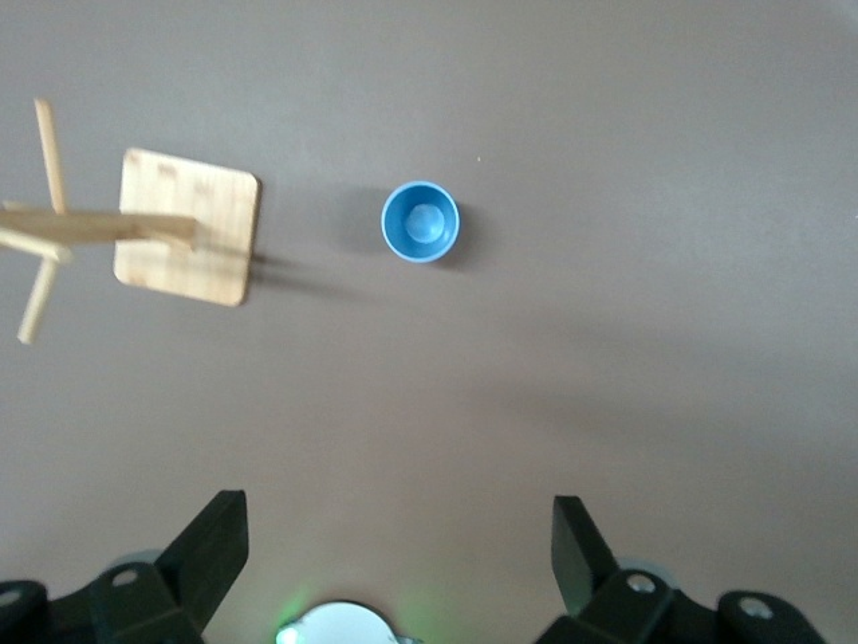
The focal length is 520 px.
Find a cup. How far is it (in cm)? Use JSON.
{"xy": [421, 224], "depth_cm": 62.1}
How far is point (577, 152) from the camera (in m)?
0.606
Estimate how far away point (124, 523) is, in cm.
71.0
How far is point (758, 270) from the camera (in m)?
0.628
